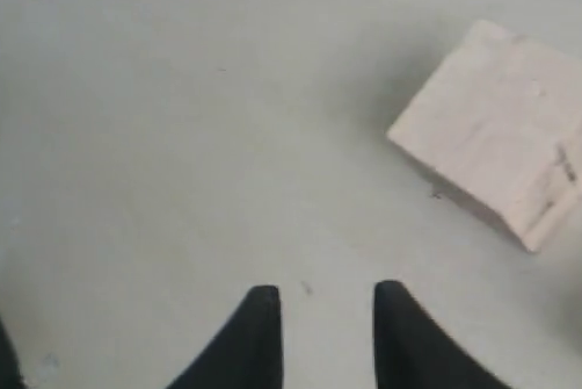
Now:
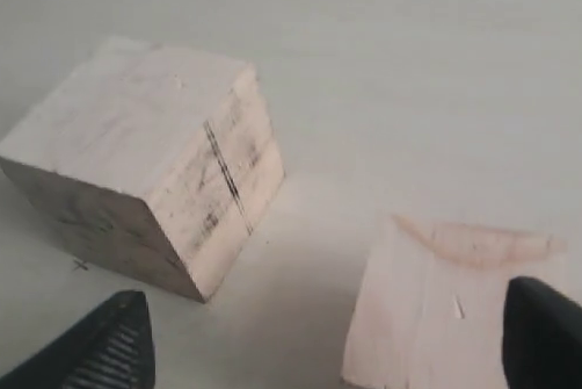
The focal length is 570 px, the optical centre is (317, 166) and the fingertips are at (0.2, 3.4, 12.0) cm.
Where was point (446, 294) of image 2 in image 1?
out of view
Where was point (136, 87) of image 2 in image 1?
[499, 88]
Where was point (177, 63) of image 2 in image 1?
[540, 65]
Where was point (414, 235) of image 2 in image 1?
out of view
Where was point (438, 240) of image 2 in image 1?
out of view
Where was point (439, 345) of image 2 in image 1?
out of view
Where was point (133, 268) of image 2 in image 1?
[477, 212]
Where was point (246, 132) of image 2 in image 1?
out of view
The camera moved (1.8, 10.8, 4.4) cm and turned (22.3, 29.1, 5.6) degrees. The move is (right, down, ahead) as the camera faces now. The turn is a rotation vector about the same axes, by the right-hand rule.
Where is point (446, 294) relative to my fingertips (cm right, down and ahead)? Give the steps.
Match in image 1: out of view, so can't triangulate
Estimated depth ≈ 17.3 cm
Right of the camera = (x - centre x) * depth / focal length = (446 - 317) * 17.3 / 570 = 3.9 cm
Down from the camera = (y - centre y) * depth / focal length = (294 - 166) * 17.3 / 570 = 3.9 cm
From the fingertips = (right, down, depth) - fingertips = (3.9, 3.9, 17.3) - (0.2, 3.4, 12.0) = (3.7, 0.5, 5.3) cm
Between the fingers? no
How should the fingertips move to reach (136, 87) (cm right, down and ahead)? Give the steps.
Match in image 1: (499, 88)
Lens distortion: small
Corrected for the turn = (499, 88) rotated by (-22.3, -29.1, -5.6) degrees = (202, 314)
Disparity in y = 314 - 87 = 227 px
Pixels from centre = 314 - 166 = 148 px
Depth = (focal length * move down - pixels from centre * move ahead) / disparity = (570 * 10.8 - 148 * 4.4) / 227 = (6156 - 651.2) / 227 = 5504.8 / 227 = 24.3 cm
Right of the camera = (x - centre x) * depth / focal length = (136 - 317) * 24.3 / 570 = -7.7 cm
Down from the camera = (y - centre y) * depth / focal length = (87 - 166) * 24.3 / 570 = -3.4 cm
From the fingertips = (right, down, depth) - fingertips = (-7.7, -3.4, 24.3) - (0.2, 3.4, 12.0) = (-7.9, -6.8, 12.3) cm
Between the fingers? no
